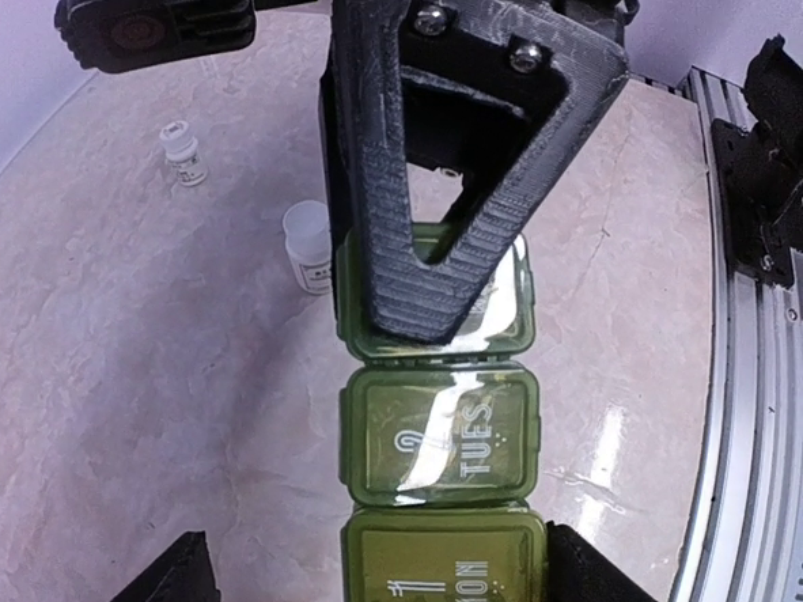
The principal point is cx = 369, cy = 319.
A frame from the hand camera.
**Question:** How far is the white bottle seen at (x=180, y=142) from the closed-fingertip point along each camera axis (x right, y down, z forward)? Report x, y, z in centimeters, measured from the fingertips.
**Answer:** -15.0, -18.9, 24.4

